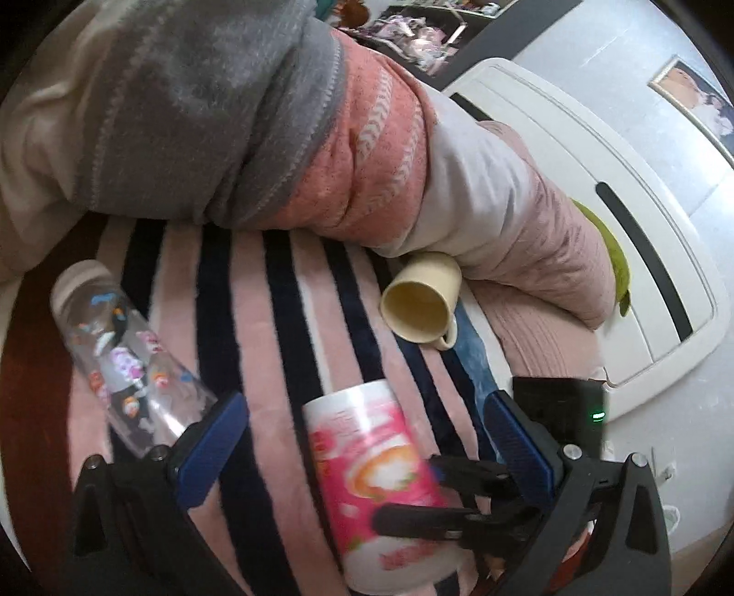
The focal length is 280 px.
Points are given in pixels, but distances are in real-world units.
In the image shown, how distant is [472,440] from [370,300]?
0.204 metres

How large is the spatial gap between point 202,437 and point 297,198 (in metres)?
0.180

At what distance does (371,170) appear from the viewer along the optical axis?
208 mm

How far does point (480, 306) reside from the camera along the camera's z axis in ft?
1.512

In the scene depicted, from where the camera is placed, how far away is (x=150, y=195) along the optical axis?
13.1cm

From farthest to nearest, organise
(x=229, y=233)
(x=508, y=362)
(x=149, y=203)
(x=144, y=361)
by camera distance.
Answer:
(x=508, y=362), (x=229, y=233), (x=149, y=203), (x=144, y=361)

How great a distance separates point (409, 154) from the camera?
21.3 cm

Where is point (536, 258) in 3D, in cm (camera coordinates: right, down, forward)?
(24.4, -7.3, 34.6)

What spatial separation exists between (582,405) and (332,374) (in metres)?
0.195

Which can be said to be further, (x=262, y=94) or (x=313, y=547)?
(x=313, y=547)

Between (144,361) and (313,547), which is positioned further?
(313,547)

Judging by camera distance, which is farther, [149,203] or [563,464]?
[149,203]

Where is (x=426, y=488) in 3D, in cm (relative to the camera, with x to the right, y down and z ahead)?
(3.4, 10.1, 13.3)

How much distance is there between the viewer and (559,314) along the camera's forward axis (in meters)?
0.437

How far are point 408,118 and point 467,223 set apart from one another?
4.87 inches

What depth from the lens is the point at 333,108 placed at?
6.51 inches

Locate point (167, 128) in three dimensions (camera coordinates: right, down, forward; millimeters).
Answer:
(-102, -93, 95)

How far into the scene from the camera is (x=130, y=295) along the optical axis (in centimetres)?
16.3

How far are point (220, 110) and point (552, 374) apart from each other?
501 millimetres

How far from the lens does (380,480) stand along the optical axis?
126mm

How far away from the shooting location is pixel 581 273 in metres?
0.353

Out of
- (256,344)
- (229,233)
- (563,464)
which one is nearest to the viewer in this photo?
(563,464)

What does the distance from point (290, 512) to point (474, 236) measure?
12.43 inches
